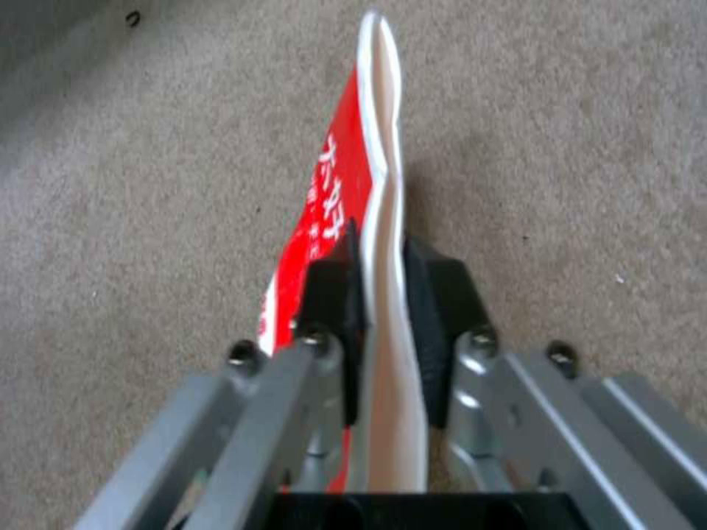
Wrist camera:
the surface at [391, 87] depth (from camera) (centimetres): 13.2
